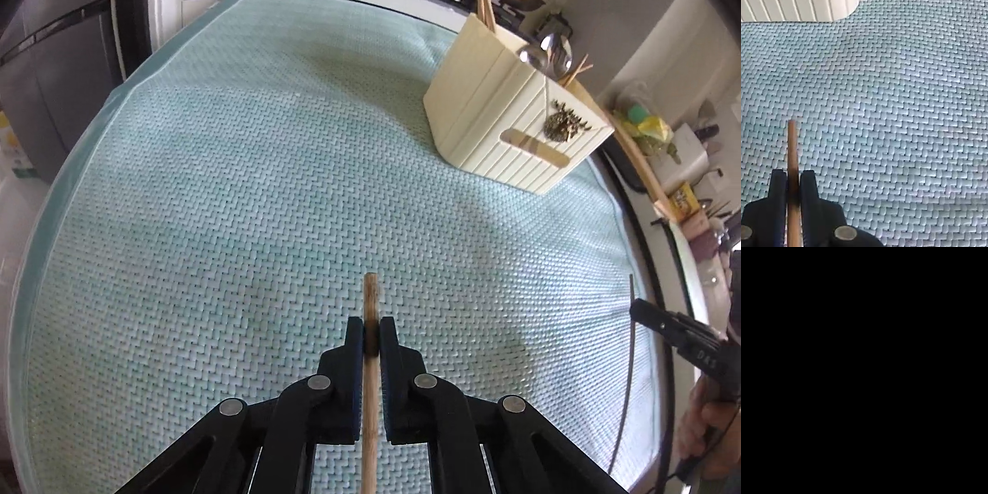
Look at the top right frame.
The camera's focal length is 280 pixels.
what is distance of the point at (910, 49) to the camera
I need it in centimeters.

22.8 cm.

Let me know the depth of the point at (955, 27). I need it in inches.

9.6 in.

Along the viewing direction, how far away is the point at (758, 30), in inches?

9.6 in.

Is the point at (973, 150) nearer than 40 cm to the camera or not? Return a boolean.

True

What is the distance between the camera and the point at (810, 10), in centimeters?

22.9 cm.

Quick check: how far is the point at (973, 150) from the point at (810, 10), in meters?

0.176 m.

